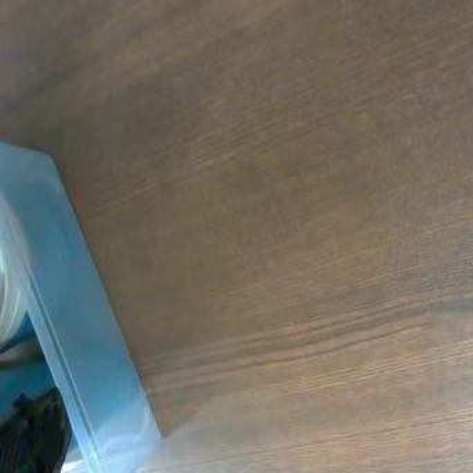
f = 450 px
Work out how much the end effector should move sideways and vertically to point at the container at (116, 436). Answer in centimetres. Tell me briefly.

Shift it 13.4 centimetres to the left and 21.4 centimetres down.

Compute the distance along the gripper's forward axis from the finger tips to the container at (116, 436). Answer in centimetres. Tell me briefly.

18.8 centimetres in the pointing direction.

